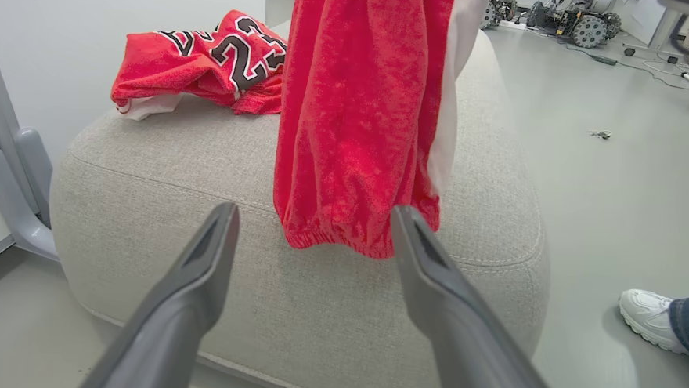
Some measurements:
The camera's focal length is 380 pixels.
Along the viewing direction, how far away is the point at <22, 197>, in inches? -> 24.0 inches
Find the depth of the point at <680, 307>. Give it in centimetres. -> 66.2 centimetres
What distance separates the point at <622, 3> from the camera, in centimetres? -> 277.6 centimetres
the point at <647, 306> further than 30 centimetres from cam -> yes
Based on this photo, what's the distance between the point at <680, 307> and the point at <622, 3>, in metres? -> 2.889 metres
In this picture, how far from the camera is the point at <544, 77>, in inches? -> 81.8 inches
